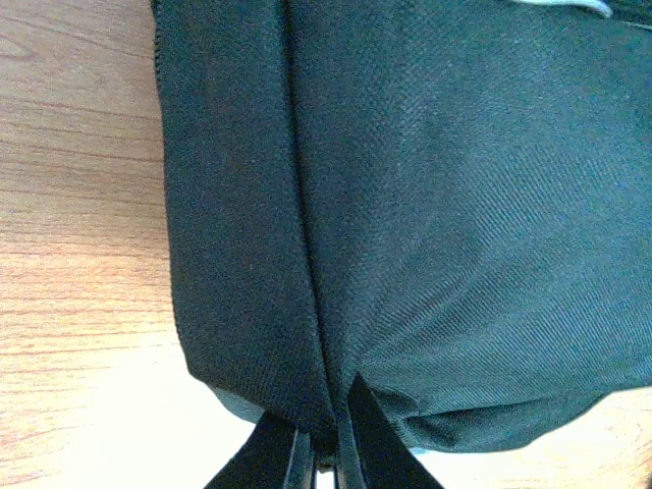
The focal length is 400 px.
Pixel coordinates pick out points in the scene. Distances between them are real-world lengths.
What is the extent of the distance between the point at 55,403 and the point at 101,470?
34 millimetres

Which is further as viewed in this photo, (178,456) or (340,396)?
(178,456)

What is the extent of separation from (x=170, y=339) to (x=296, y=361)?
0.391 feet

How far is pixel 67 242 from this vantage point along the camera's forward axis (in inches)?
6.18

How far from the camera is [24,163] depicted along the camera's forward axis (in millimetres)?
151

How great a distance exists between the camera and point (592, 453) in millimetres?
285

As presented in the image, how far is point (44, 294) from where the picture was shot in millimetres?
155

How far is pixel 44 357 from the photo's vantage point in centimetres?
15.5

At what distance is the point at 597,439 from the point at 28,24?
0.41 meters

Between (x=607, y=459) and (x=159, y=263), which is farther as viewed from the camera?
(x=607, y=459)

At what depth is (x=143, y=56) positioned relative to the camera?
0.542 feet

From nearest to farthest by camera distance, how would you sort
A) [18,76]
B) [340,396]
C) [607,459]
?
[340,396], [18,76], [607,459]

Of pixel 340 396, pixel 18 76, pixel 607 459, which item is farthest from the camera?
pixel 607 459

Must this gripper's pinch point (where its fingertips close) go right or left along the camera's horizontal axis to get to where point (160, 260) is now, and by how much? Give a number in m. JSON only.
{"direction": "left", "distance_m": 0.070}

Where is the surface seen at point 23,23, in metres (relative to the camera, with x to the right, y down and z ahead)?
(-0.113, -0.084, 0.149)

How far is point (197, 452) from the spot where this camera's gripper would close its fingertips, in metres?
0.12

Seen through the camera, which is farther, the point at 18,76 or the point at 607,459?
the point at 607,459

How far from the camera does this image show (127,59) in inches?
6.41

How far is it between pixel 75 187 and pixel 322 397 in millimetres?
139

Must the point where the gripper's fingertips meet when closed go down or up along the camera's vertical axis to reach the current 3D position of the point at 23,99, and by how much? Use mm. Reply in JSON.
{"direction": "up", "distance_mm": 90}

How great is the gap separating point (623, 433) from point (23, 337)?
38.8 cm

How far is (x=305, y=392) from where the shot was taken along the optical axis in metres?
0.07

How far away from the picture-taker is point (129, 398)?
16.8cm

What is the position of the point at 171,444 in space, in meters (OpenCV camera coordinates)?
(-0.066, 0.087, 0.175)

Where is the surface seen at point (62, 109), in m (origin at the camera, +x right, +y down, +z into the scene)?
(-0.102, -0.054, 0.155)

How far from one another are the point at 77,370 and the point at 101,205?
68mm

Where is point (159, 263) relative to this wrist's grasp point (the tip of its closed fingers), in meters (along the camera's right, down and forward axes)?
(-0.070, -0.027, 0.075)
